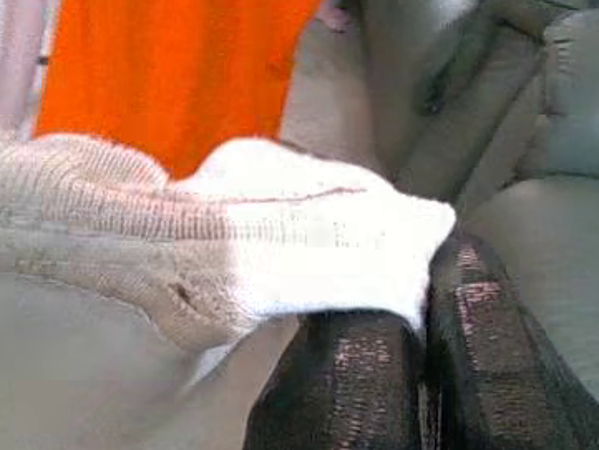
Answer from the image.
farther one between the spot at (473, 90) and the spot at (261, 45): the spot at (473, 90)
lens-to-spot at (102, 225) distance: 8.4 centimetres
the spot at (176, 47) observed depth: 81.2 centimetres
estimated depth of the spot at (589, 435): 6.1 centimetres
